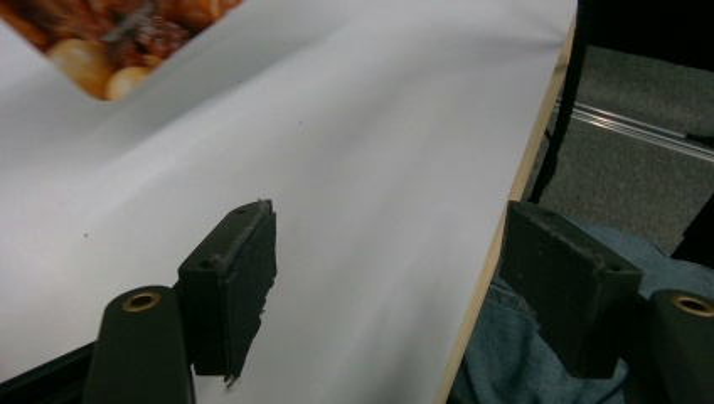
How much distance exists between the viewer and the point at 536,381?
9.16 inches

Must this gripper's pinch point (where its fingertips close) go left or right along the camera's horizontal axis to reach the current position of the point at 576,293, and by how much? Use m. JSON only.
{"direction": "right", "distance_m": 0.036}

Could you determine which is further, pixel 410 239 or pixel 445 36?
pixel 445 36

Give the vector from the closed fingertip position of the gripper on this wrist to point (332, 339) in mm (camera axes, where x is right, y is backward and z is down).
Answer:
(-20, -37, 49)

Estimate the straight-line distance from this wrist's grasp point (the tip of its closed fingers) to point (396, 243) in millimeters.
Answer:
66

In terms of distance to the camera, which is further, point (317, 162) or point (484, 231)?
point (317, 162)

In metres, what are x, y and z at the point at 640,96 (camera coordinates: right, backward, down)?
(0.955, -1.221, -0.356)

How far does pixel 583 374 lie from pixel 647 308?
19 mm

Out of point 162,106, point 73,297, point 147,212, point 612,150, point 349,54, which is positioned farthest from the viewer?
point 612,150

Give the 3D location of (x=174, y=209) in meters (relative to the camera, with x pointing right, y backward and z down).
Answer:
(-0.095, -0.189, 0.004)

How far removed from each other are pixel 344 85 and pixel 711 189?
4.003 ft

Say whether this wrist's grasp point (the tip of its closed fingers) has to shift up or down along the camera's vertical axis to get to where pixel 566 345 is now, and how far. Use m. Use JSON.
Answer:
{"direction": "down", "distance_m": 0.024}

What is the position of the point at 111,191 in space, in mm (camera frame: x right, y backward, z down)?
(-132, -196, -6)

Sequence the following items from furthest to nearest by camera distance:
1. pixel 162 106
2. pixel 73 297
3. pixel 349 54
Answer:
pixel 349 54
pixel 162 106
pixel 73 297

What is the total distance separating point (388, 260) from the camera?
172 millimetres

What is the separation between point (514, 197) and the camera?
7.76 inches

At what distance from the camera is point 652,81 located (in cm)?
127.1

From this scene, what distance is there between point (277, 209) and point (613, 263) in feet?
0.492

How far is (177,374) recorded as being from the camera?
0.051 m

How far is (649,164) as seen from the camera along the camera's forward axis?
1.041 meters

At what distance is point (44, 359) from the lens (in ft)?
0.475

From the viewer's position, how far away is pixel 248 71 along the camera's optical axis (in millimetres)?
261

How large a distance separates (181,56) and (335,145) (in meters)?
0.152

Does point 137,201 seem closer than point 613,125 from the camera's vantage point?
Yes

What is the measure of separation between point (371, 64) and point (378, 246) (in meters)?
0.151

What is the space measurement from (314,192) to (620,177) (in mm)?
1113

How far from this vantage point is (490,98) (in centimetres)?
24.3
